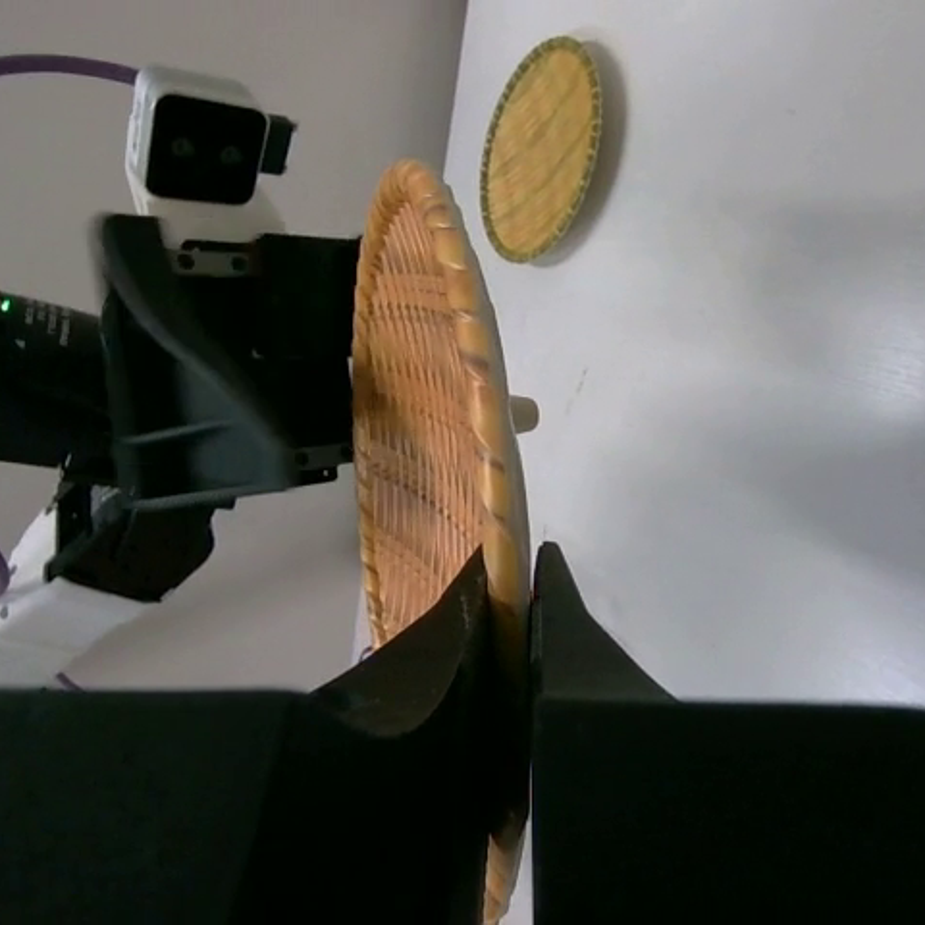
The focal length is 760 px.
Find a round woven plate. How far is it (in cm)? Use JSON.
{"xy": [540, 153], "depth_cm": 62.9}
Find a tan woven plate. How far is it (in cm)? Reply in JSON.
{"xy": [438, 461], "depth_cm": 19.8}
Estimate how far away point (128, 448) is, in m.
0.25
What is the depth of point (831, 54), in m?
0.41
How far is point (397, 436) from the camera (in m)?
0.23
